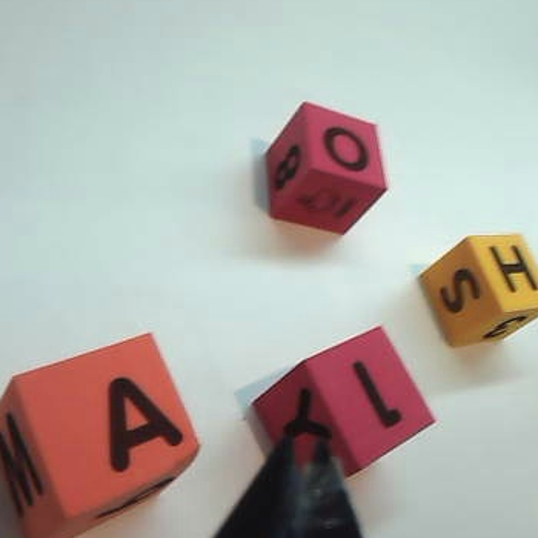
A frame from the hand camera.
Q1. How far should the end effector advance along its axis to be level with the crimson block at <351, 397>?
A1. 154 mm.

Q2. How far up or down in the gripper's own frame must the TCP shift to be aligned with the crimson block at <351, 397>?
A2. 145 mm down.

